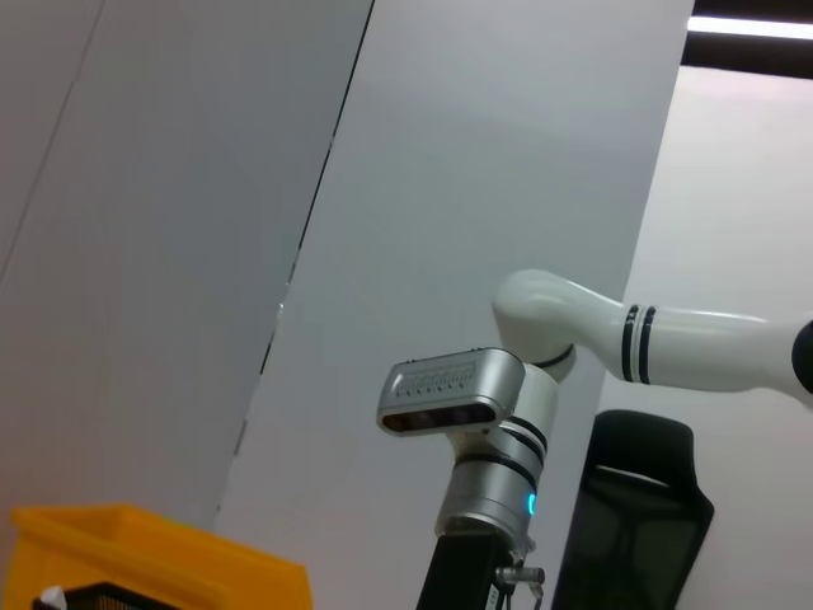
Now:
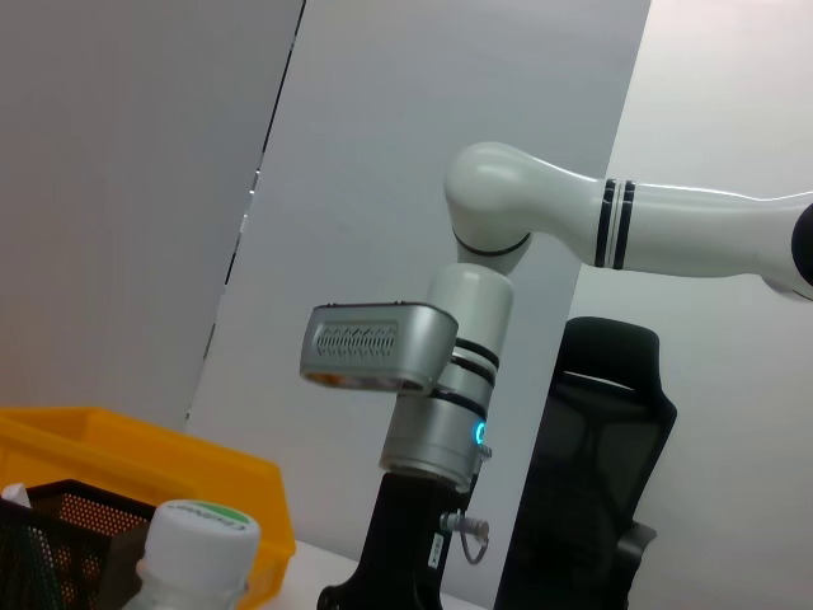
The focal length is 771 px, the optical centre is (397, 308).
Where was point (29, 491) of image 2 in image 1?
[67, 593]
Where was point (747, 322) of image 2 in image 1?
[783, 416]
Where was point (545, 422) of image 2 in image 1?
[578, 518]
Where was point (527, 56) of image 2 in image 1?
[549, 164]
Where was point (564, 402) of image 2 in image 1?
[598, 498]
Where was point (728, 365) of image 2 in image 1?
[766, 460]
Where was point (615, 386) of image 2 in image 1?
[650, 482]
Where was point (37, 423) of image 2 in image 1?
[74, 523]
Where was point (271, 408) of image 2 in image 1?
[299, 505]
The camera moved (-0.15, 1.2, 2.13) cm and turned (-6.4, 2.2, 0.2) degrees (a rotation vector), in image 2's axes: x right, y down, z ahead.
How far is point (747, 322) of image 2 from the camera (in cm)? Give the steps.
Match in image 1: (783, 416)
Lens distortion: small
Without the rotation = (783, 416) rotated by (6.4, -2.2, -0.2) degrees = (744, 327)
Shift in y = 327 - 322 = 5 px, too small to triangulate
Depth: about 250.6 cm
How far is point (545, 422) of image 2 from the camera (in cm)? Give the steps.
Match in image 1: (578, 518)
Lens distortion: small
Without the rotation = (578, 518) rotated by (6.4, -2.2, -0.2) degrees = (544, 426)
Shift in y = 426 - 422 = 4 px, too small to triangulate
Depth: about 237.6 cm
